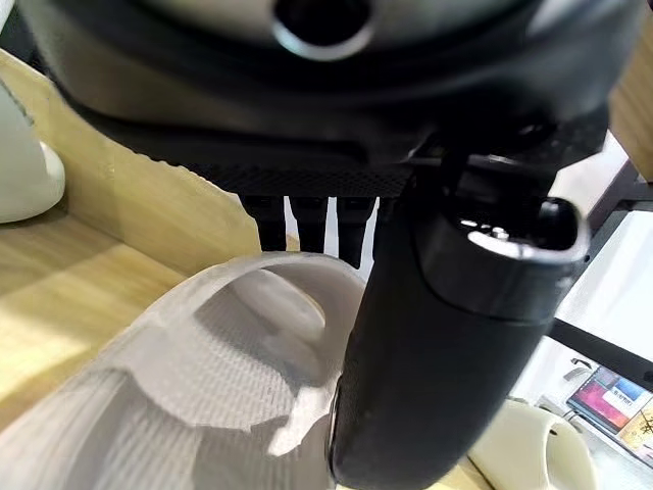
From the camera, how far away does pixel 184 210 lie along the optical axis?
26.5cm

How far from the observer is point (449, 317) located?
0.054m

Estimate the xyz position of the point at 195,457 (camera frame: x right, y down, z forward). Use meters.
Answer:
(-0.053, 0.073, 0.112)

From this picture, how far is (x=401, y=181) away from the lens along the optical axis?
70 millimetres

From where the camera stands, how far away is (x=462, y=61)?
4.2cm

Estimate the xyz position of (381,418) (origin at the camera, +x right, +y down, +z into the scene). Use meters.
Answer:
(0.009, 0.038, 0.072)

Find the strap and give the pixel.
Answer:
(265,286)

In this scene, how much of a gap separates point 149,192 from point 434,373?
0.274 meters

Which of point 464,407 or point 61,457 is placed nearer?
point 464,407

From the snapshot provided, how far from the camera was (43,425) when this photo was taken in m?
0.092

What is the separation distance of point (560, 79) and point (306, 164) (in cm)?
4.3

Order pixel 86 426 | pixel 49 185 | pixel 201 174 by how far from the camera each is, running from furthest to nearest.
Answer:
1. pixel 49 185
2. pixel 86 426
3. pixel 201 174

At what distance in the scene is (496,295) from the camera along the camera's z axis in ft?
0.165

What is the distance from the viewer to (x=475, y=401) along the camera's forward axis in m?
0.064

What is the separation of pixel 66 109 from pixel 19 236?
106 mm

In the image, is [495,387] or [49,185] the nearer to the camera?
[495,387]

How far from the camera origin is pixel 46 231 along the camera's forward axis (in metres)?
0.211
